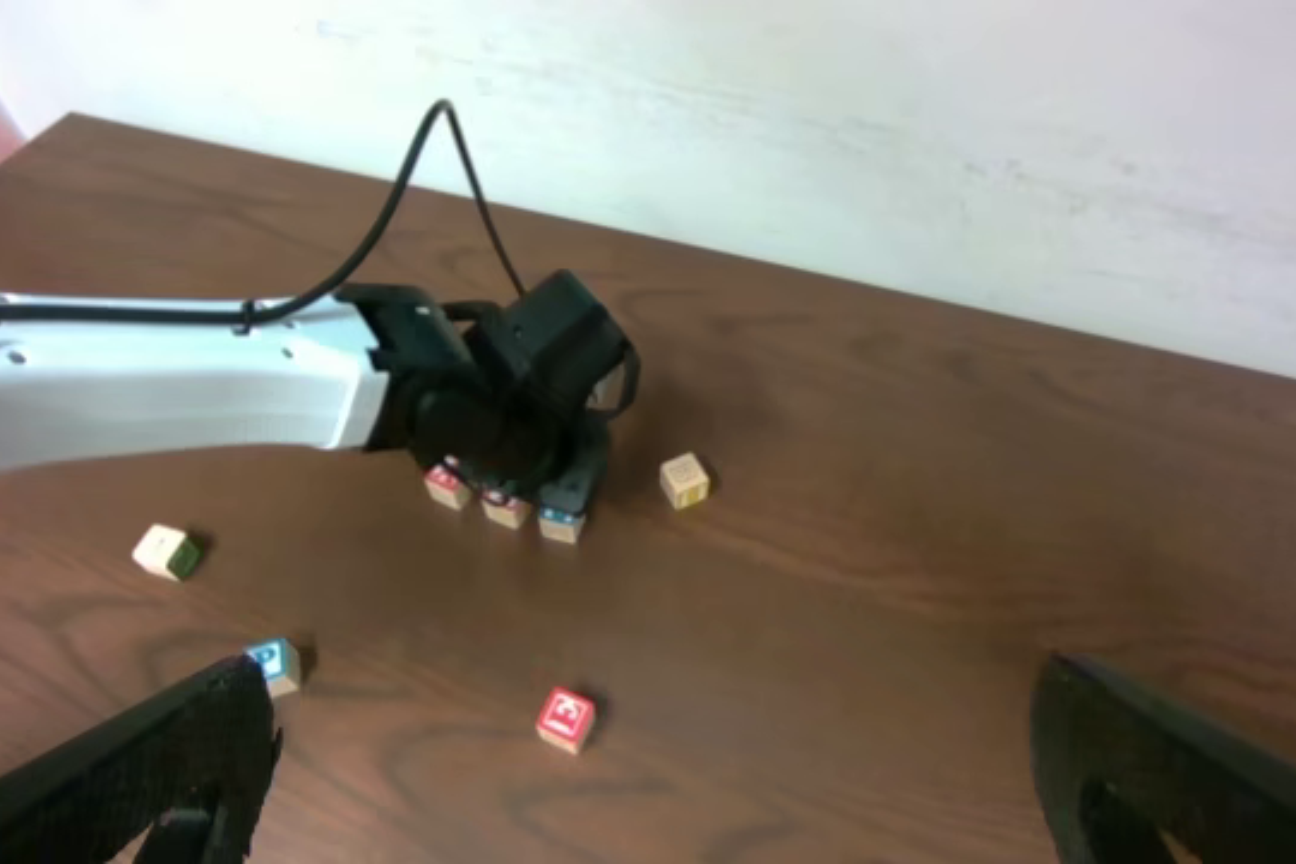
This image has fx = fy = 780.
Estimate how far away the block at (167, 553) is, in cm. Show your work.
Physical span ≈ 4.2 cm
Edges: (142, 540), (193, 566)
Apparent span = √((193 − 142)² + (566 − 540)²) = 57 px
Distance = focal length × physical span ÷ apparent span = 780 × 4.2 ÷ 57 = 57.5 cm
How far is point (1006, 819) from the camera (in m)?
0.515
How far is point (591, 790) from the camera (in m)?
0.529
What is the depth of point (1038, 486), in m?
0.669
